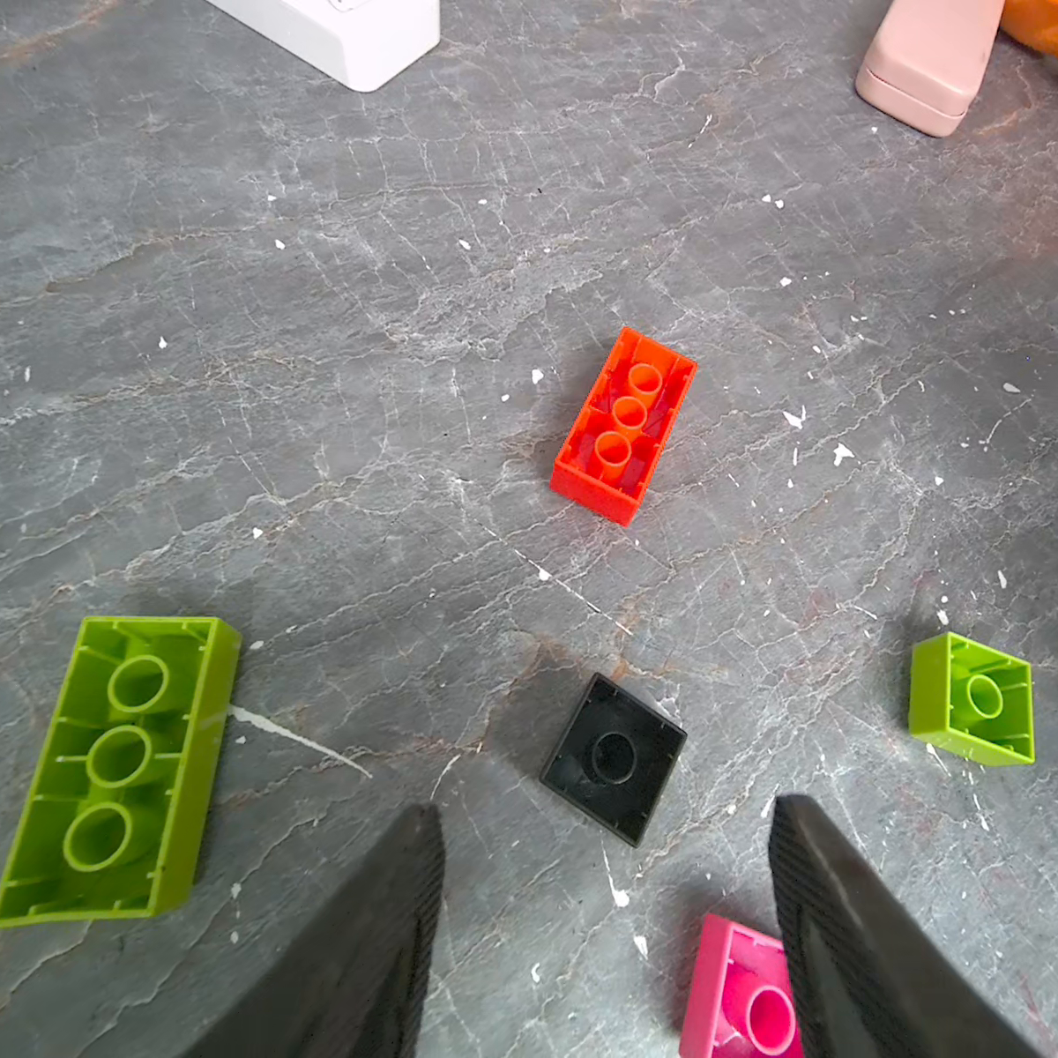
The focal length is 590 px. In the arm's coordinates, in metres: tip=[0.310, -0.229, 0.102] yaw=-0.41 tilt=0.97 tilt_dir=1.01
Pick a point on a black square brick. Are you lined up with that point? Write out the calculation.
Black square brick: at (613, 759)
Going straight down, the gripper lands at: (545, 840)
Gap right in the picture ~ 0.016 m
Gap up in the picture ~ 0.019 m
Picture right, in the arm's axes = (cos(yaw), sin(yaw)) = (cos(-0.41), sin(-0.41)) = (0.917, -0.399)
Picture up, in the arm's axes = (-sin(yaw), cos(yaw)) = (0.399, 0.917)
Move = gap right * picture right + gap up * picture up = 0.016 * (0.917, -0.399) + 0.019 * (0.399, 0.917) = (0.022, 0.011) m
Goal = tip + move = (0.310, -0.229) + (0.022, 0.011) = (0.332, -0.218) m
Length of the move = sqrt(0.022**2 + 0.011**2) = 0.025 m
Lined up (within 0.02 m)? 0.025 >= 0.02, so no
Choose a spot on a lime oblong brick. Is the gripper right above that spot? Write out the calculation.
Lime oblong brick: at (117, 768)
Going straight down, the gripper lands at: (545, 840)
Gap right in the picture ~ -0.110 m
Gap up in the picture ~ 0.015 m
Picture right, in the arm's axes = (cos(yaw), sin(yaw)) = (cos(-0.41), sin(-0.41)) = (0.917, -0.399)
Picture up, in the arm's axes = (-sin(yaw), cos(yaw)) = (0.399, 0.917)
Move = gap right * picture right + gap up * picture up = -0.110 * (0.917, -0.399) + 0.015 * (0.399, 0.917) = (-0.095, 0.058) m
Goal = tip + move = (0.310, -0.229) + (-0.095, 0.058) = (0.215, -0.171) m
Length of the move = sqrt((-0.095)**2 + 0.058**2) = 0.111 m
Lined up (within 0.02 m)? 0.111 >= 0.02, so no
